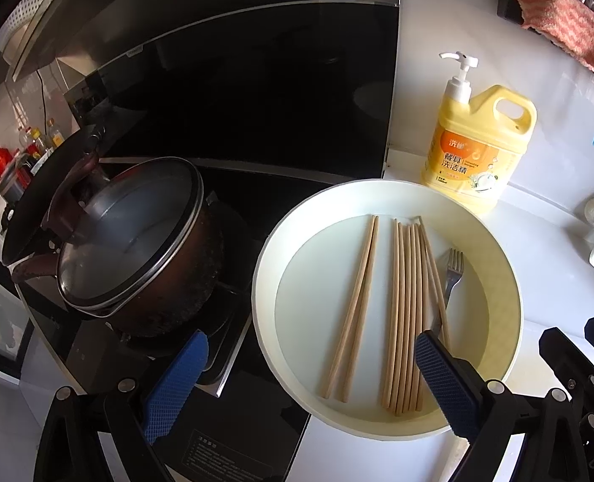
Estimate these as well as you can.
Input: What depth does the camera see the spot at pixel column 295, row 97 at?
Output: 330 mm
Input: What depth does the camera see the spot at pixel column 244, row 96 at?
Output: 353 mm
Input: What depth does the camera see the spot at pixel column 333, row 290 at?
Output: 287 mm
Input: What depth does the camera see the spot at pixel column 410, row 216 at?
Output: 327 mm
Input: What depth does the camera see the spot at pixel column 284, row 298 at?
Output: 286 mm
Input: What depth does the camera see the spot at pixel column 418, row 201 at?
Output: 308 mm
